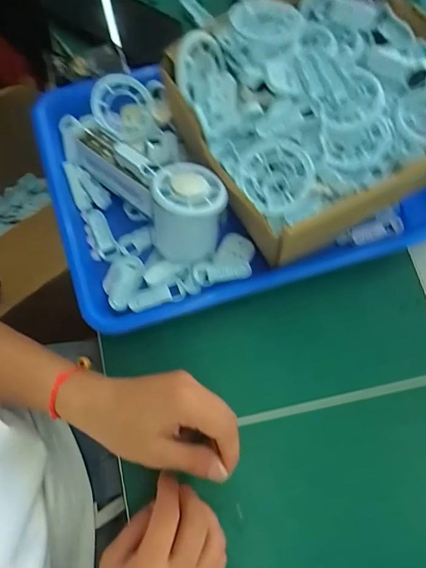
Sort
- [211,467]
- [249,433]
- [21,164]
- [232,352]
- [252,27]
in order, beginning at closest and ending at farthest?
[211,467], [249,433], [252,27], [232,352], [21,164]

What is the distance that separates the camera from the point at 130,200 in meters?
0.345

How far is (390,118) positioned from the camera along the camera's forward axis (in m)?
0.323

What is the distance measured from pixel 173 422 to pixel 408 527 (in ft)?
0.692

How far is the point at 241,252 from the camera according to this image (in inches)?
13.74

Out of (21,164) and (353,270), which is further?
(21,164)

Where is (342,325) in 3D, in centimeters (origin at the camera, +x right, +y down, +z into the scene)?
(13.1, 4.5, 37.9)

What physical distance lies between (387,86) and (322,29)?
0.072 metres

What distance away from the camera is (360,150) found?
0.307 meters

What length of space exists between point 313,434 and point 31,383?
0.230 meters

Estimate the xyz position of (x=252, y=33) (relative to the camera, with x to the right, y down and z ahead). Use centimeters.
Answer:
(3.0, -19.4, 33.0)

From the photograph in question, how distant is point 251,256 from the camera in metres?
0.349

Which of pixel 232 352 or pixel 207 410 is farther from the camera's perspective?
pixel 232 352

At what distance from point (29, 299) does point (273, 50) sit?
0.420 meters

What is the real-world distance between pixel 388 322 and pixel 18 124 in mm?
787

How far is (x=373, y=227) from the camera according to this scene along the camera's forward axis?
0.363 m

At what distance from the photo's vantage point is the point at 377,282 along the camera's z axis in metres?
0.362

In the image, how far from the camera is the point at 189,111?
13.10 inches

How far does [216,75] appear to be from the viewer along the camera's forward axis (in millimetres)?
335

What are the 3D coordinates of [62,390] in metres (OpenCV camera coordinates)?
(-0.109, 0.079, 0.259)

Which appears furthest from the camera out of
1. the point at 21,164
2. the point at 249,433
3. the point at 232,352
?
the point at 21,164

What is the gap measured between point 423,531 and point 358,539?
0.050 m

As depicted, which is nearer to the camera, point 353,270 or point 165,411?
point 165,411
